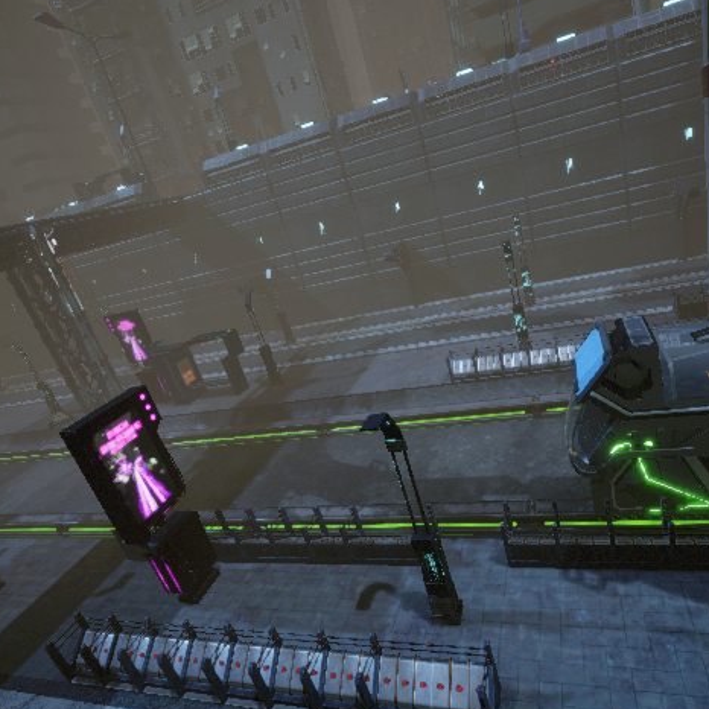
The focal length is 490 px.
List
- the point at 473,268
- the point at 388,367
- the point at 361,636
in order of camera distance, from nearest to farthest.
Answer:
the point at 361,636 → the point at 388,367 → the point at 473,268

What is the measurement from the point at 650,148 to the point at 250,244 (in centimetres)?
2905

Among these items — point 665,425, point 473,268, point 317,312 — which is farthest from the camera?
point 317,312

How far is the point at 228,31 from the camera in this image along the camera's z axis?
48263 mm

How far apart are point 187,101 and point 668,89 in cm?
4468

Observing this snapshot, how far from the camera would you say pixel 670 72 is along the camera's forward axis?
1028 inches

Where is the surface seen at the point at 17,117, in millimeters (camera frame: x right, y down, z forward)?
(-38521, -27326, 61292)

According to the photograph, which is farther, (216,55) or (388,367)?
(216,55)

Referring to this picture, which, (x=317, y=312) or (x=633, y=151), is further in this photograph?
(x=317, y=312)

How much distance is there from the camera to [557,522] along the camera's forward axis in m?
11.6

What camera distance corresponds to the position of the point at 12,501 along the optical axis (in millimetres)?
27639

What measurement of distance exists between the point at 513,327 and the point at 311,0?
141 ft

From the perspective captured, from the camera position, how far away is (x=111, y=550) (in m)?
18.0

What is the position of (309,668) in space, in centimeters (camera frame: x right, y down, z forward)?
(-88, 664, 1025)

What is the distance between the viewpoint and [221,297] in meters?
43.2

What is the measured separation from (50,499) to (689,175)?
39.9 metres

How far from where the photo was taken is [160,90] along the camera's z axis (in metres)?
52.7

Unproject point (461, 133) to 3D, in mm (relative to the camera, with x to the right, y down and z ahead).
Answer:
(7123, -14284, 31284)

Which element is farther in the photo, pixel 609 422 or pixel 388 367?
pixel 388 367

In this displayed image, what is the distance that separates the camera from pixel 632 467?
1130 centimetres

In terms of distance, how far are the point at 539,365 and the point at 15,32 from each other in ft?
243

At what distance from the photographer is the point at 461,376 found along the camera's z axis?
22347 mm

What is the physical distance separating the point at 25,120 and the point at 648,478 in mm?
74632
